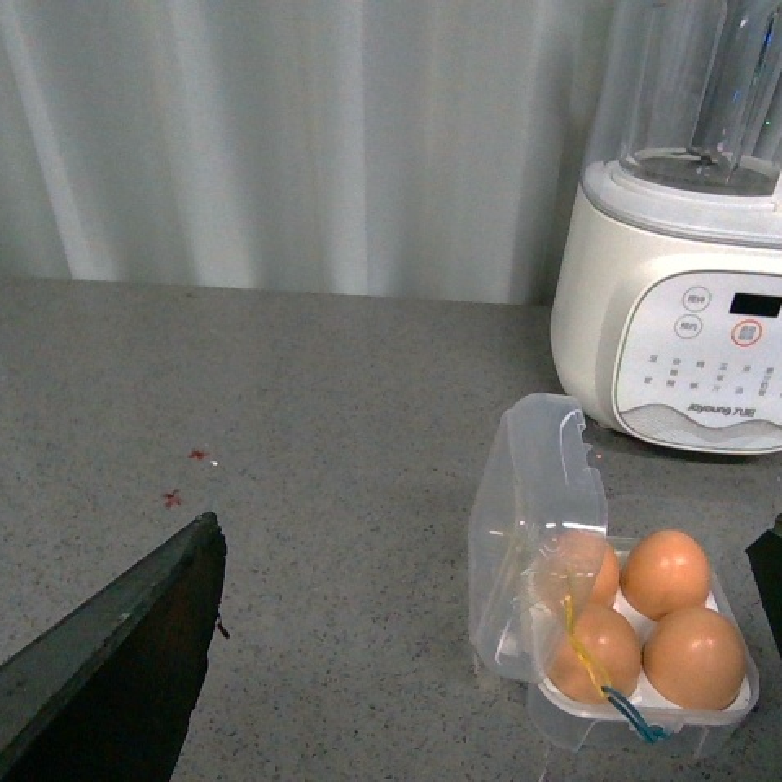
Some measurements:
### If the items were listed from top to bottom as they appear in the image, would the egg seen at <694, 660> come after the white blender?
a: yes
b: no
a: yes

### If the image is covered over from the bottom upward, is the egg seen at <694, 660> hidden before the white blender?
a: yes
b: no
a: yes

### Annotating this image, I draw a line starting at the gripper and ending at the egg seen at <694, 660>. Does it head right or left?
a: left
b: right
b: right

